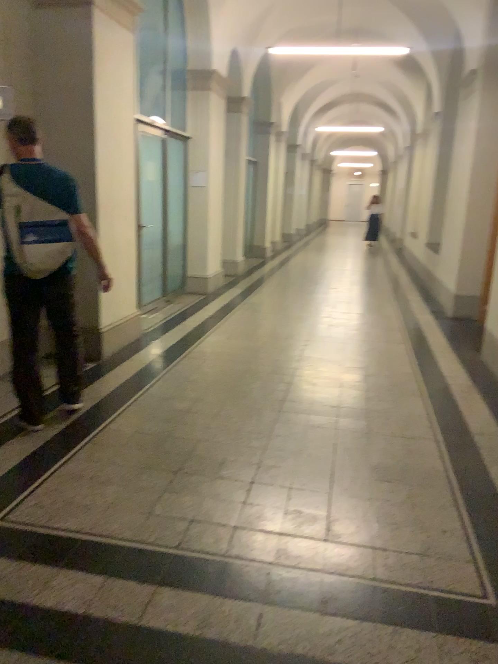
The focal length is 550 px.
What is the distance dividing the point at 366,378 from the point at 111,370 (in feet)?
6.71

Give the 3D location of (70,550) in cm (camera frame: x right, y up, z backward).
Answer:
(-73, -92, -225)

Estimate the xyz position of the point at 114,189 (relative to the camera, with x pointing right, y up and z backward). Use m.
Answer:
(-1.14, 1.15, -4.68)

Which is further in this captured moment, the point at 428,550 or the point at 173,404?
the point at 173,404

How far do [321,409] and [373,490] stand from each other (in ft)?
3.47

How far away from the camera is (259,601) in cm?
200

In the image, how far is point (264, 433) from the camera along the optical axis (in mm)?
3422

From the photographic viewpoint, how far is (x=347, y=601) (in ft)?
6.60

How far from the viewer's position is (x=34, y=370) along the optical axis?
136 inches

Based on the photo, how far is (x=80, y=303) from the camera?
4.44m

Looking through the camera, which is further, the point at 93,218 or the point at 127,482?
the point at 93,218

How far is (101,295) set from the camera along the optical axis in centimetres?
476

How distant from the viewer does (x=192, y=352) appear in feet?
16.2

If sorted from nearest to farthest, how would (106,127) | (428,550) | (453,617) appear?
(453,617) → (428,550) → (106,127)

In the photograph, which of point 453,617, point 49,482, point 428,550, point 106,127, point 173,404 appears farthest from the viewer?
point 106,127

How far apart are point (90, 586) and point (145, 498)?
624 millimetres

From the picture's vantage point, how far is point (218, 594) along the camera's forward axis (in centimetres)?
203

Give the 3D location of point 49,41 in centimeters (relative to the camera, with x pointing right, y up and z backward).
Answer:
(-157, 223, -434)

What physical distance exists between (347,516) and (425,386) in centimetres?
208

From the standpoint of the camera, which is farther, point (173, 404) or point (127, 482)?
point (173, 404)

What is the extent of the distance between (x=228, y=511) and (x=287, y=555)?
40 cm

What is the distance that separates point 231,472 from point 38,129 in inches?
126

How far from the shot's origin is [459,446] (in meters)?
3.33
